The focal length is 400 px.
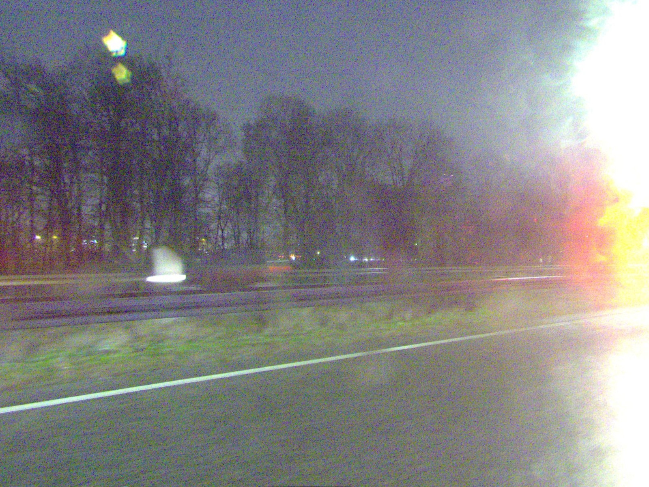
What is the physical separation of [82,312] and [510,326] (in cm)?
690

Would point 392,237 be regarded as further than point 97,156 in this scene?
Yes

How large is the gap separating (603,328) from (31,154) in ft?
130

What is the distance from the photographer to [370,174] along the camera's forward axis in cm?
2695

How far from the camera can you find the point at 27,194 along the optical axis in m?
32.6

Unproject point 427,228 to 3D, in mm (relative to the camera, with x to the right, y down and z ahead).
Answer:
(6921, -959, 27085)

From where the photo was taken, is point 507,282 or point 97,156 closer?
point 507,282

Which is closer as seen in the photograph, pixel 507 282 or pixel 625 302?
pixel 507 282

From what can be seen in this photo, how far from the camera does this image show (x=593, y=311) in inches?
367

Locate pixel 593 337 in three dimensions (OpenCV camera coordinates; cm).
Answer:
(444, 150, 672)

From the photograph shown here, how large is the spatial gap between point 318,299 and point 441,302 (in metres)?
3.22

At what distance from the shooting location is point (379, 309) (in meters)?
7.69

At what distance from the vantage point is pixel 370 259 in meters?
27.7

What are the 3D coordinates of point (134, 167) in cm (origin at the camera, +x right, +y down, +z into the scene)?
(-1482, -569, 3072)

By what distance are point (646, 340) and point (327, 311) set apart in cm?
522

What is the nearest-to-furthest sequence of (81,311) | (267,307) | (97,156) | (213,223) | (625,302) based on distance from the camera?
(81,311)
(267,307)
(625,302)
(97,156)
(213,223)

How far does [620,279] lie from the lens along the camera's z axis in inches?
529

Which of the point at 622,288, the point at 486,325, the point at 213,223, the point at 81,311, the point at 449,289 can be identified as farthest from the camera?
the point at 213,223

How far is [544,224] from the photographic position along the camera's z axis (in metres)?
59.5

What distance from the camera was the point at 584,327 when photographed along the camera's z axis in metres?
7.46

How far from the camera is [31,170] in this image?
1284 inches

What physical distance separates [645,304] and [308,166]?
1698cm

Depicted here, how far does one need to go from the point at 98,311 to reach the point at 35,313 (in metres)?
0.68
